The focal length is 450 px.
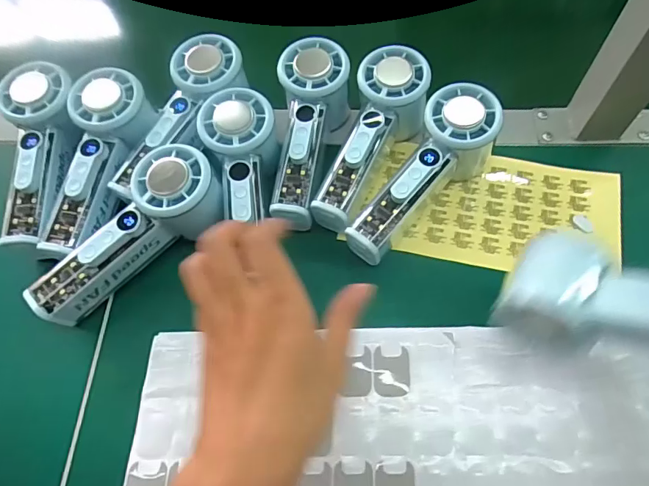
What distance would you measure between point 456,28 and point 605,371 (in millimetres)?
562

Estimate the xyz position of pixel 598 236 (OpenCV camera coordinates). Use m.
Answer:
(0.215, -0.005, 0.342)

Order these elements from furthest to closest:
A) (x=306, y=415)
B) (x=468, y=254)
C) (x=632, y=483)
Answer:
(x=468, y=254) → (x=632, y=483) → (x=306, y=415)

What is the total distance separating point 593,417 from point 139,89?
1.346 feet

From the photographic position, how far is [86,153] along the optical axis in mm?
364

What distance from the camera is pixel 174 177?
0.33 m

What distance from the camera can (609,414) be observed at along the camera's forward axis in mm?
291

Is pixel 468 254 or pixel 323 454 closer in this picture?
pixel 323 454

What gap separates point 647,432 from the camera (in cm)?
28.5

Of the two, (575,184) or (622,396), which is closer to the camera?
(622,396)

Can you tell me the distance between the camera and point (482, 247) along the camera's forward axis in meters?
0.35

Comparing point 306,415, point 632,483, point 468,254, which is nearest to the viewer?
point 306,415

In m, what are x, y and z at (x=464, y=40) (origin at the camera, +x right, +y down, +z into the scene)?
(0.215, -0.310, 0.680)

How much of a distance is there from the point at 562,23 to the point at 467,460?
56.5 centimetres

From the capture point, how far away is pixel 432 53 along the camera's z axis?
0.72m

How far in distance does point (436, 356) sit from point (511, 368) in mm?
52

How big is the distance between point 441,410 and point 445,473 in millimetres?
38

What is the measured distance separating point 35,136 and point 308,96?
0.22m

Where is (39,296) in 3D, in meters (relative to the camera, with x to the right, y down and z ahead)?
(-0.195, 0.037, 0.328)

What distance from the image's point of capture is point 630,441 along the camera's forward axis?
284 millimetres

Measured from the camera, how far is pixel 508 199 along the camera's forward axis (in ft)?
1.21

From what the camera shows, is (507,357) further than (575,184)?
No

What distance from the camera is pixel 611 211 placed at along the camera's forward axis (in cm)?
35.0
